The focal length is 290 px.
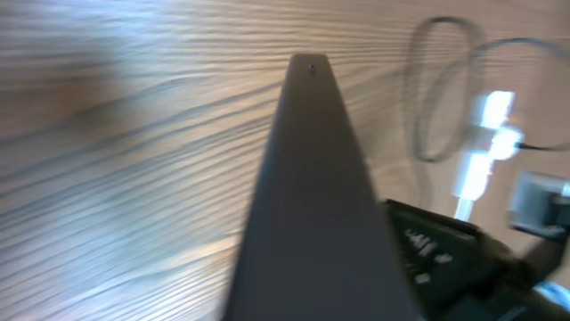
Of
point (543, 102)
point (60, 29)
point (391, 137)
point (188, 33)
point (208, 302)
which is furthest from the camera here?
point (543, 102)

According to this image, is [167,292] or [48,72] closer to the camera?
[48,72]

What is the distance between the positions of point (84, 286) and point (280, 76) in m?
0.182

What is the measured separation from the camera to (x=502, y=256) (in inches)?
7.70

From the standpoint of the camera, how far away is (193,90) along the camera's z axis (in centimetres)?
17.3

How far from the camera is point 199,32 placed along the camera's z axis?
164 mm

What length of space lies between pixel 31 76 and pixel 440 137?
1.476 ft

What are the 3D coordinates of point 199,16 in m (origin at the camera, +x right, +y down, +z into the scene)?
(-0.049, -0.081, 0.161)

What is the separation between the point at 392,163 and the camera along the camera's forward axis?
35.6 cm

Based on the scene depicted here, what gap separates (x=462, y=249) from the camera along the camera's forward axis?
0.196 m

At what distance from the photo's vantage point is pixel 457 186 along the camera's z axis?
0.544 meters

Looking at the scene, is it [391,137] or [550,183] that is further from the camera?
[391,137]

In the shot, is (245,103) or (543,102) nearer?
(245,103)

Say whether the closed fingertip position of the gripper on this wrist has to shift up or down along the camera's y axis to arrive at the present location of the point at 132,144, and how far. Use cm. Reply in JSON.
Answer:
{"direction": "up", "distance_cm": 4.3}

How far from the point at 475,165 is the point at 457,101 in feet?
0.575

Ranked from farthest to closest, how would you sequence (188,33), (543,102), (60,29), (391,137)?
(543,102)
(391,137)
(188,33)
(60,29)

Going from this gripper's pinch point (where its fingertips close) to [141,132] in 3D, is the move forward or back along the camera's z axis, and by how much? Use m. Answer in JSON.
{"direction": "forward", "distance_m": 0.067}

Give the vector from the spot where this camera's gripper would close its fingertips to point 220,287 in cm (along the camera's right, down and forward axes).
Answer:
(-5.4, 7.2, 14.6)

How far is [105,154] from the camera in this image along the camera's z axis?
6.09 inches

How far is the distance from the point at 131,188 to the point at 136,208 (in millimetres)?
14

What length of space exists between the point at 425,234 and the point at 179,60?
205mm

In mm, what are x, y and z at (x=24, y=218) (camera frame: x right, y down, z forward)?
(-129, 28, 141)

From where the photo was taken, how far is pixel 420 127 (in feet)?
1.225

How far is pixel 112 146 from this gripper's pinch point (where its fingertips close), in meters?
0.118

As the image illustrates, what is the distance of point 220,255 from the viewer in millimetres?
229

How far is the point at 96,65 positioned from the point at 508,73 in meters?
0.639

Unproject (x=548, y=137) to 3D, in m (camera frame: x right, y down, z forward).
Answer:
(0.641, -0.057, 0.699)
